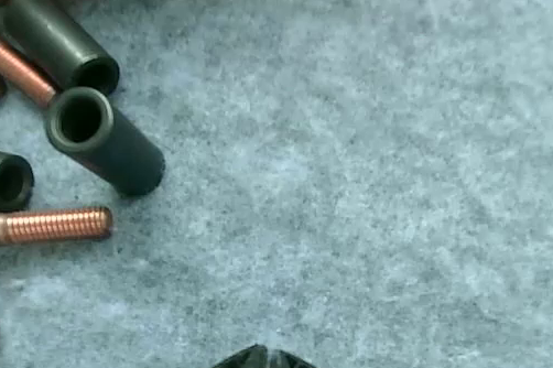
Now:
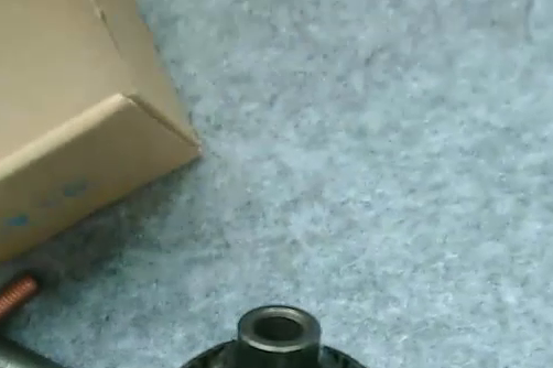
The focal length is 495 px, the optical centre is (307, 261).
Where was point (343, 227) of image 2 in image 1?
[486, 22]
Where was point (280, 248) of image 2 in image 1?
[406, 22]
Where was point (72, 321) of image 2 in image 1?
[141, 24]
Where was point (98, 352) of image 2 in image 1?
[155, 65]
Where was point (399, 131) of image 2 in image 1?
out of view
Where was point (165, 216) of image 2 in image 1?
out of view
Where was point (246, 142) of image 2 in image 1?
out of view
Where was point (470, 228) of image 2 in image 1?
out of view
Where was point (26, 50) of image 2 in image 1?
out of view
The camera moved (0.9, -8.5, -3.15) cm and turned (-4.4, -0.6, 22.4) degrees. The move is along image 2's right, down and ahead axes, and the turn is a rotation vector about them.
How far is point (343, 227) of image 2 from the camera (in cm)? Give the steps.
Match in image 1: (486, 22)
Lens distortion: small
Corrected for the turn = (486, 22) rotated by (4.4, 0.6, -22.4) degrees = (383, -82)
Parallax in y = -82 − 227 = -309 px
Pixels from centre = -82 − 261 = -343 px
Depth = (focal length × move down − pixels from centre × move ahead) / parallax = (495 × (-8.5) − (-343) × (-3.15)) / (-309) = (-4207.5 − 1080.45) / (-309) = -5287.95 / (-309) = 17.1 cm
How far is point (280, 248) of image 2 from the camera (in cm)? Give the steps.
Match in image 1: (406, 22)
Lens distortion: small
Corrected for the turn = (406, 22) rotated by (4.4, 0.6, -22.4) degrees = (305, -48)
Parallax in y = -48 − 248 = -296 px
Pixels from centre = -48 − 261 = -309 px
Depth = (focal length × move down − pixels from centre × move ahead) / parallax = (495 × (-8.5) − (-309) × (-3.15)) / (-296) = (-4207.5 − 973.35) / (-296) = -5180.85 / (-296) = 17.5 cm
